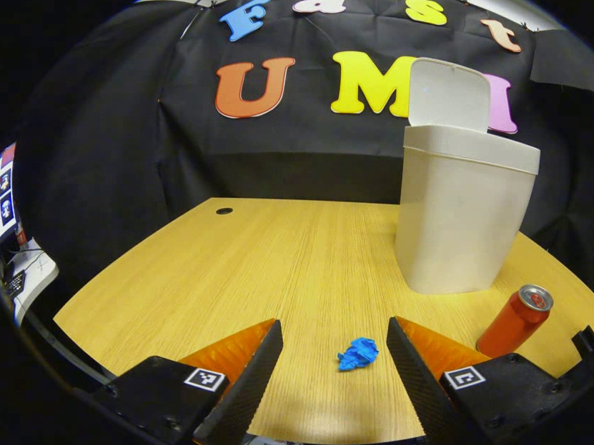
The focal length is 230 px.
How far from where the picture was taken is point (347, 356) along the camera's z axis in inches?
8.43

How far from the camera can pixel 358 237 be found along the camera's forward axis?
1.746 feet

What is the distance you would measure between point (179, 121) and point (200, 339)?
2.964 feet

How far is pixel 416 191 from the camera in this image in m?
0.32

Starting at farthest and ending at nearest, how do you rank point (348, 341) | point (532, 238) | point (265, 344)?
point (532, 238)
point (348, 341)
point (265, 344)

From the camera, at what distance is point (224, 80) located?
710mm

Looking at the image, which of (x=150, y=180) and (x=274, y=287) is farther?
(x=150, y=180)

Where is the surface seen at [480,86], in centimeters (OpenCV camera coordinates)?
(37.5, -35.4, 28.7)

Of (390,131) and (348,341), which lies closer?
(348,341)

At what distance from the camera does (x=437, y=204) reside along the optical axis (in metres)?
0.26

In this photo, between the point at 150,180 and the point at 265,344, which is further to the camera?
the point at 150,180

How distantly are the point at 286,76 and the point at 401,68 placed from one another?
1.442ft

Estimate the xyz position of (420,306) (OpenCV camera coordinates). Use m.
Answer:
(0.188, 0.150, 0.296)

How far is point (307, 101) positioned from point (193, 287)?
0.74m

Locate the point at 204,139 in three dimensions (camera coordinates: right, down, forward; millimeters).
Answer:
(-374, -362, 790)

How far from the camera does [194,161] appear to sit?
2.724 feet

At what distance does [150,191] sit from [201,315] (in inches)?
30.34

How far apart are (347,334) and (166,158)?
959 mm

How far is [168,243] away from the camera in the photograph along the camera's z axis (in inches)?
20.40

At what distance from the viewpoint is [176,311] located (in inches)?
11.87

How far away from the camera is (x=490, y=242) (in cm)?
25.0

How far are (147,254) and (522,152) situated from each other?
2.446 feet

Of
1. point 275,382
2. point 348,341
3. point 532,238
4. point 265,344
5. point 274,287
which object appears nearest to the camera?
point 265,344
